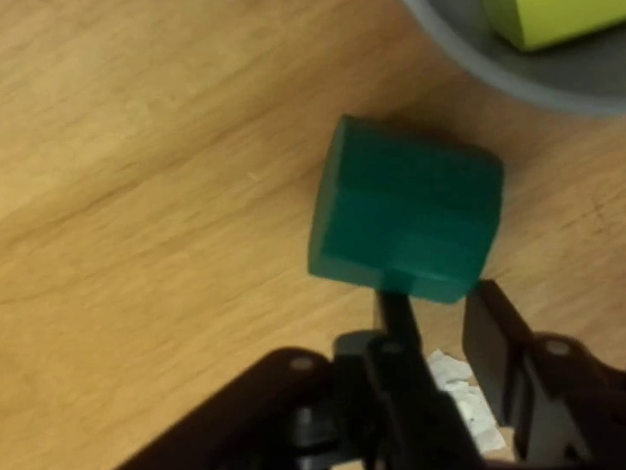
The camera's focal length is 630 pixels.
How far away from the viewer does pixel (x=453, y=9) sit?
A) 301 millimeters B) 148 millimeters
B
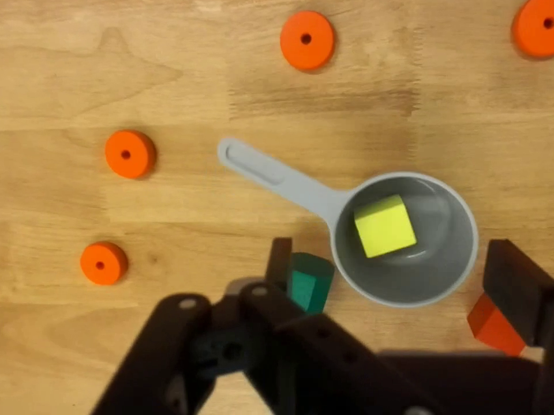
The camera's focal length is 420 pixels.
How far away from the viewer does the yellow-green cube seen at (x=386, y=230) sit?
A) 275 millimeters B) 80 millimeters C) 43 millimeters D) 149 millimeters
A
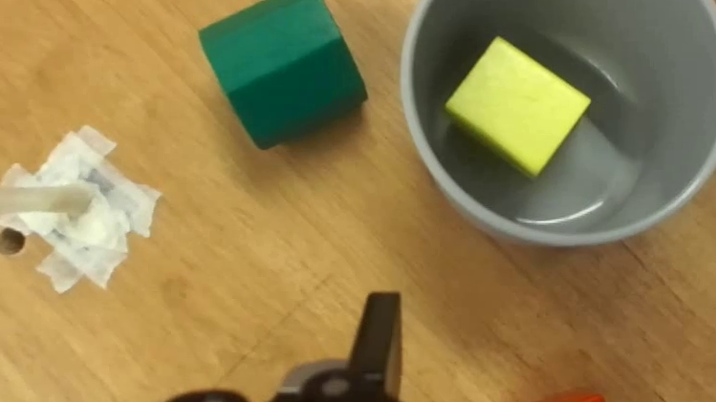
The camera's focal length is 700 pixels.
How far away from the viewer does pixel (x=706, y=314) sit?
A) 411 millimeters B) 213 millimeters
B
